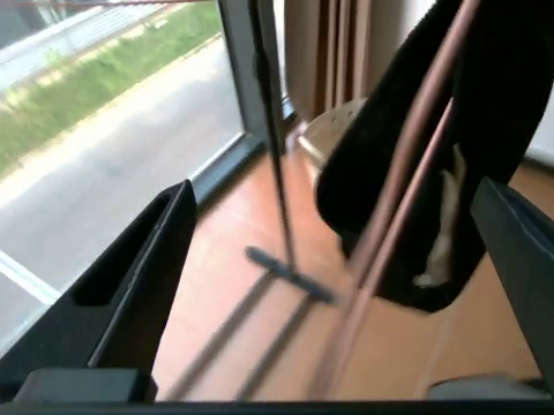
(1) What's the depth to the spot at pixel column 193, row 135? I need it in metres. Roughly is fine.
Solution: 1.43 metres
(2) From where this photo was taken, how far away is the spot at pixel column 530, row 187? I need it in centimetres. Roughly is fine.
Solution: 143 centimetres
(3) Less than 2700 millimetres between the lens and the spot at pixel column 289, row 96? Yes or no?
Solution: Yes
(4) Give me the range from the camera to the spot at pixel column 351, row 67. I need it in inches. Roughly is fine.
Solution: 57 inches
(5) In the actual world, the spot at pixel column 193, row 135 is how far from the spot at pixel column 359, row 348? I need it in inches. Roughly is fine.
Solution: 37 inches
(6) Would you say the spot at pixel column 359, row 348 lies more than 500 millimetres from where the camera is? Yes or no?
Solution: Yes
